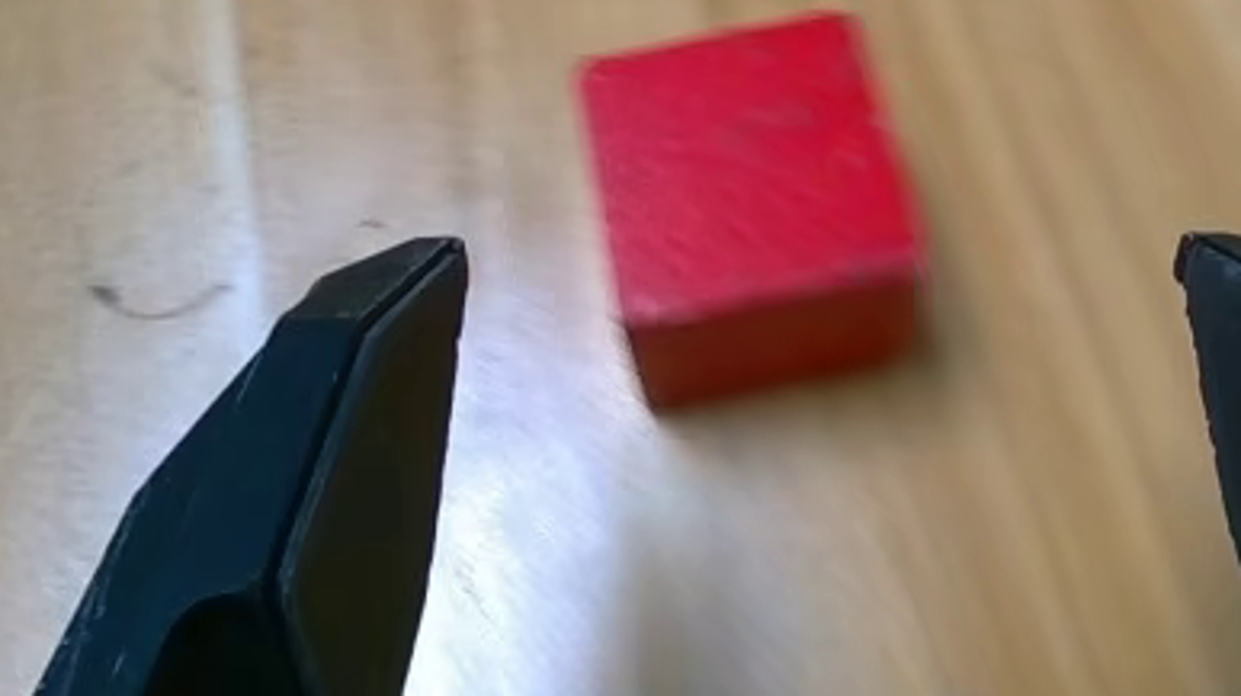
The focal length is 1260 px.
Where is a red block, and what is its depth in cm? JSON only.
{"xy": [748, 200], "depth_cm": 16.0}
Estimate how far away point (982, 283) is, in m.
0.195
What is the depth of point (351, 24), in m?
0.219
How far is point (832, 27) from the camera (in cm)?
17.0
